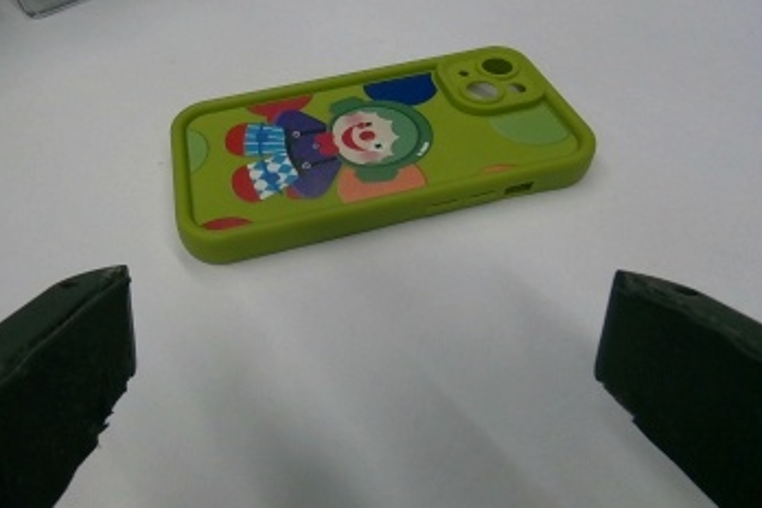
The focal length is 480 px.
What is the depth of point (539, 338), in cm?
13.8
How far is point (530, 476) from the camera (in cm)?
11.7
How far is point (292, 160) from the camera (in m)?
0.174
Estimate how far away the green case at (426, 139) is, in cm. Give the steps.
Actual span ≈ 14.9 cm
Opposite edges: (175, 190), (572, 110)
Span in the image = √((572 − 175)² + (190 − 110)²) = 405 px
Depth = focal length × actual span ÷ span in the image = 480 × 14.9 ÷ 405 = 17.7 cm
